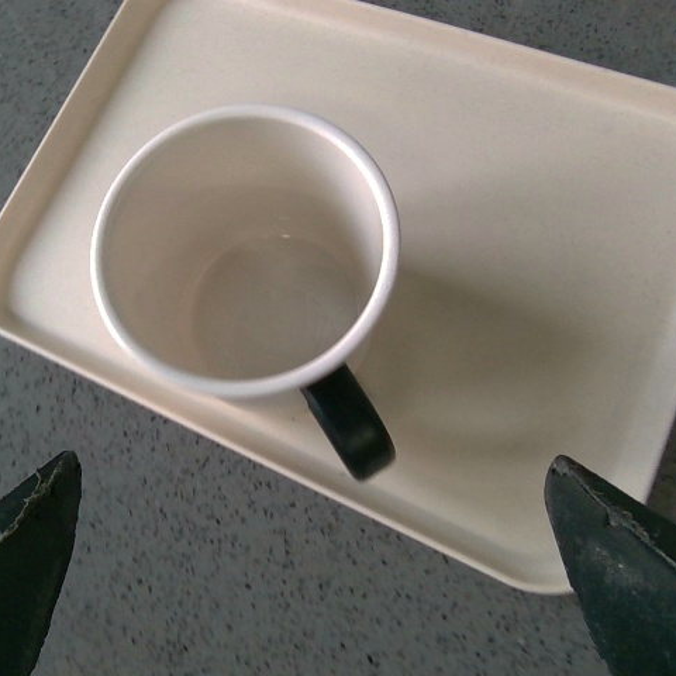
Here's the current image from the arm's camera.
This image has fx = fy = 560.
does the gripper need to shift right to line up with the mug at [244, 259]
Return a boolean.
false
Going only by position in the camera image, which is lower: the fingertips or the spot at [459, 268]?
the fingertips
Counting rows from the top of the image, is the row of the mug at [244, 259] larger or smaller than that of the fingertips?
smaller
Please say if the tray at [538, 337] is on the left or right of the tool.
right
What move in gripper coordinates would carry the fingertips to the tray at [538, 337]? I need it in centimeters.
right 10.6 cm, down 4.6 cm, forward 13.0 cm
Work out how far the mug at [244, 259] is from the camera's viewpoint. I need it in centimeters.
approximately 25.9 cm
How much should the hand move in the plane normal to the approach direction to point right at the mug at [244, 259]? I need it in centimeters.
left 1.9 cm, down 2.6 cm
